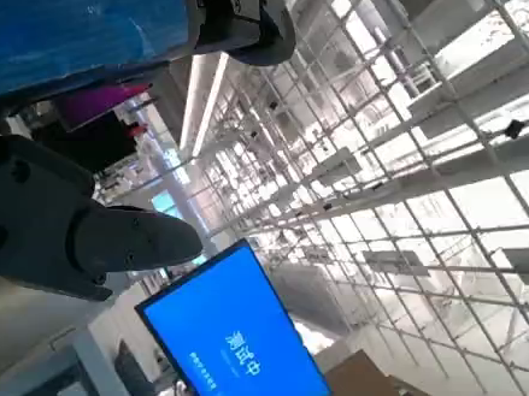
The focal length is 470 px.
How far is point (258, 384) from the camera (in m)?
1.149
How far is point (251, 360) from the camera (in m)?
1.148
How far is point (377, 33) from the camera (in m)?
3.678
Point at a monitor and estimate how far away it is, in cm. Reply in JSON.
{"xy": [221, 324], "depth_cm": 113.5}
